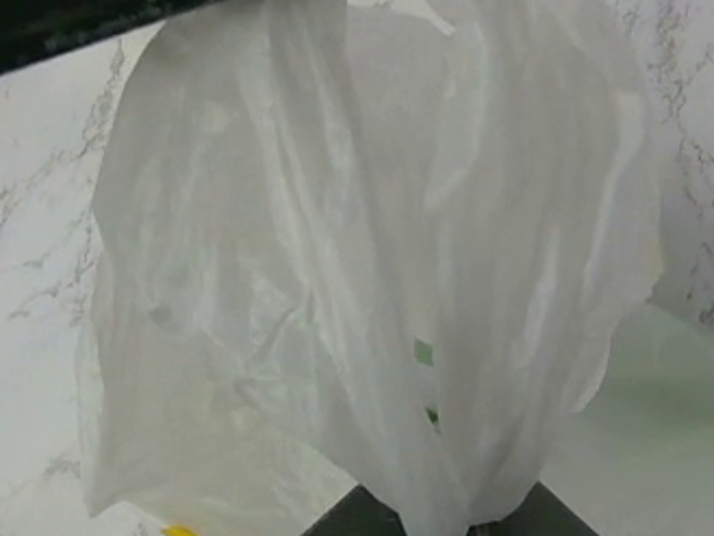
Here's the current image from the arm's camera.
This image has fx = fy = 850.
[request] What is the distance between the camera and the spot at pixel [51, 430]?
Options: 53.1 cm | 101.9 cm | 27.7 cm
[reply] 53.1 cm
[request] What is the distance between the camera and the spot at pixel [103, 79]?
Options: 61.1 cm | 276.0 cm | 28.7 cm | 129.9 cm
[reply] 61.1 cm
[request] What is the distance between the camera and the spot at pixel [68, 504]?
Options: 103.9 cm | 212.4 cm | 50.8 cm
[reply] 50.8 cm
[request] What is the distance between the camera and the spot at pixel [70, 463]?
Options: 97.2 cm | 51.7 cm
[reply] 51.7 cm
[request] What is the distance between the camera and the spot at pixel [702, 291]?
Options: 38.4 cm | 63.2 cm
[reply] 38.4 cm
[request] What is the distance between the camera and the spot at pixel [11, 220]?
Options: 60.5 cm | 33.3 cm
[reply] 60.5 cm
